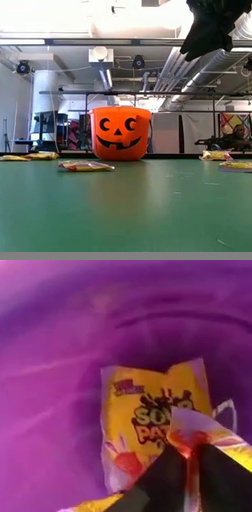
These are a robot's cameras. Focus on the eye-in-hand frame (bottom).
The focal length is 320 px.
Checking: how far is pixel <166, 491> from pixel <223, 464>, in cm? 2.3 centimeters
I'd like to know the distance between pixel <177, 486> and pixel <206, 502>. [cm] 1.8 centimeters
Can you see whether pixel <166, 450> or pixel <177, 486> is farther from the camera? pixel <166, 450>
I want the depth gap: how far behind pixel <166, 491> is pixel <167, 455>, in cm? 2.3 centimeters
